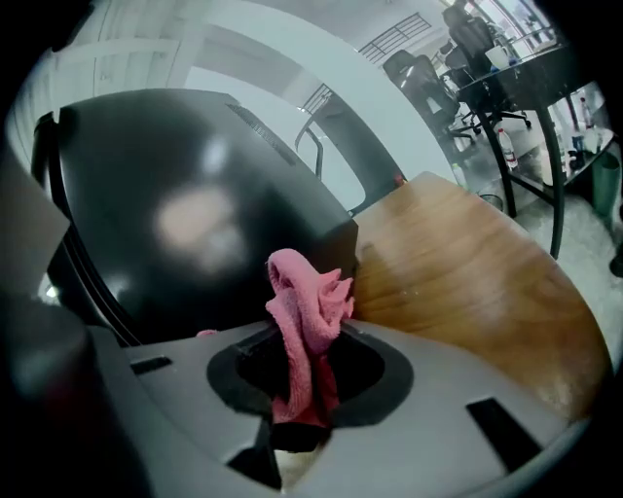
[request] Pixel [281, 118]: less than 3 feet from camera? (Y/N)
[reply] N
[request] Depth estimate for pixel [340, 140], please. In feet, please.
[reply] 3
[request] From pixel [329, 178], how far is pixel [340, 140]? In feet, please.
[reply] 1
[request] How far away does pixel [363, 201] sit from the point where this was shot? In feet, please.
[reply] 4
